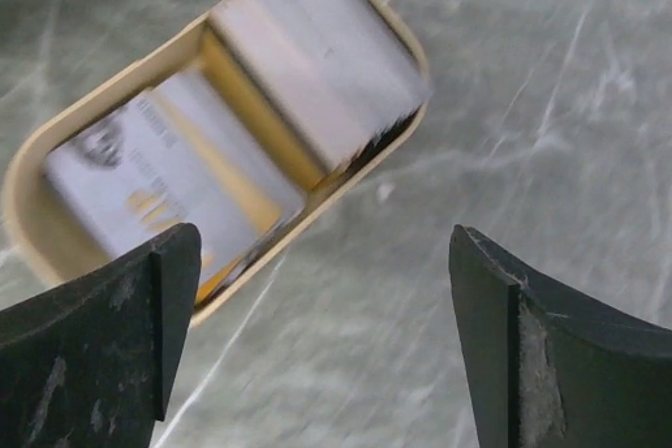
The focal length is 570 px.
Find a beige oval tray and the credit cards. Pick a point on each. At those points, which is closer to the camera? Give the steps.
Beige oval tray: at (30, 210), depth ≈ 22.6 cm
Credit cards: at (162, 171), depth ≈ 25.1 cm
Compare the depths: 22.6 < 25.1
Closer to the camera: beige oval tray
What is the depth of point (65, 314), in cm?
8.7
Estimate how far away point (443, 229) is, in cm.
30.5
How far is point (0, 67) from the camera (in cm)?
26.8
